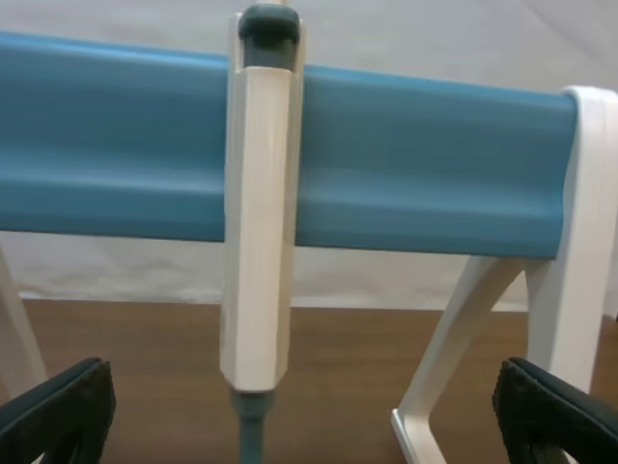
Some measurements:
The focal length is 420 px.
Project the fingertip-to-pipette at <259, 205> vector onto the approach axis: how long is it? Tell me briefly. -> Roughly 5.3 cm ahead of the tips.
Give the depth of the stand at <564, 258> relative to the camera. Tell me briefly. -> Its depth is about 17.2 cm.
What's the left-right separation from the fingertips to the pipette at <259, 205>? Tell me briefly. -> About 1.6 cm to the left.
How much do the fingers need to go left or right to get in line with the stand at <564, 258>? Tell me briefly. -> Approximately 10.6 cm to the right.
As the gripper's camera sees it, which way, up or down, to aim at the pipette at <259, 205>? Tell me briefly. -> The gripper should go up.
